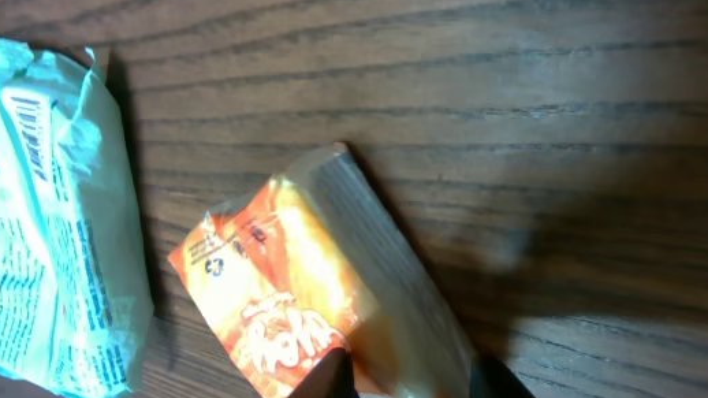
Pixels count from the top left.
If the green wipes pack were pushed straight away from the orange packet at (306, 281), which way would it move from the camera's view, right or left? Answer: left
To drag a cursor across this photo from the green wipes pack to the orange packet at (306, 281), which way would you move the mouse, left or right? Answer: right
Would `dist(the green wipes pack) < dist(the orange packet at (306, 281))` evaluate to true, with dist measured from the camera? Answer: no
